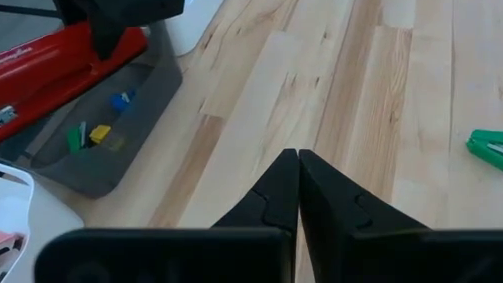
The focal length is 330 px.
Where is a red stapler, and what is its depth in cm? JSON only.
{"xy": [10, 89], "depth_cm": 26.0}
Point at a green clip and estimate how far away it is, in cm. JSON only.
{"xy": [494, 146], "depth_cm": 27.5}
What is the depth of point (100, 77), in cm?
32.0
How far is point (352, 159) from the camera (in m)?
0.30
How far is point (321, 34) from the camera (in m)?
0.41
